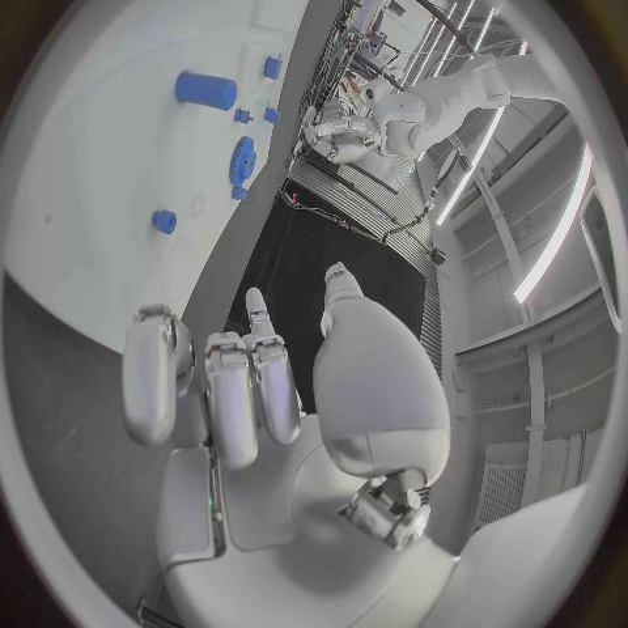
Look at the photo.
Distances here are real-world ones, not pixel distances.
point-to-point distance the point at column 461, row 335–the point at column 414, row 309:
46.5in
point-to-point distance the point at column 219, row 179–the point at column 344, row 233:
40.0in
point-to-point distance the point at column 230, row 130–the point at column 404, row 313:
53.6in
